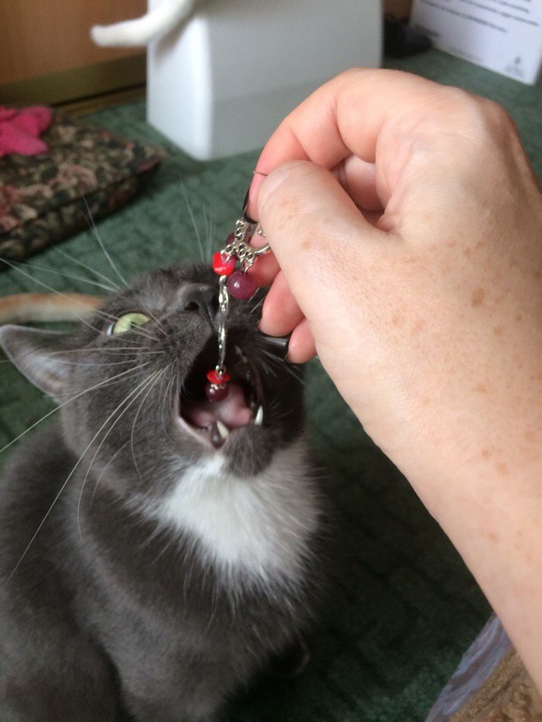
Tell me the distance between the surface at (495, 158) and the dangle earring at (233, 289). 79 millimetres
Find the distance between the dangle earring and the camera. 275 millimetres
Work out how far the surface at (39, 372) is from the camera's viewpoint. 341 millimetres
